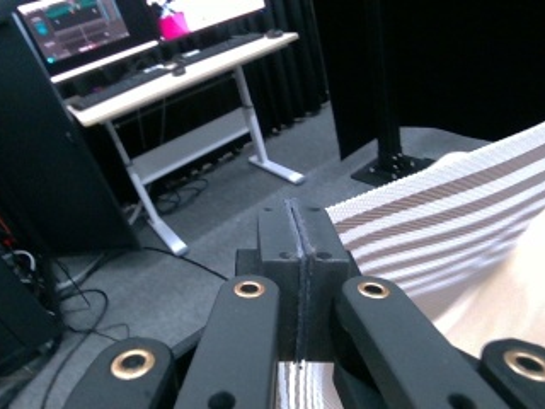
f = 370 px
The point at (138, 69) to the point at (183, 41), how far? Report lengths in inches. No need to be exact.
approx. 11 inches
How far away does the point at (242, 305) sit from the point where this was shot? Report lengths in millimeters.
approx. 67 millimeters
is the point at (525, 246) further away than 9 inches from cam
yes
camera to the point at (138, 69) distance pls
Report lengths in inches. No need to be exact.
approx. 71 inches
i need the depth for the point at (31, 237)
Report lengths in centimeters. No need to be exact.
approx. 170 centimeters
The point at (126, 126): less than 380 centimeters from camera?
yes
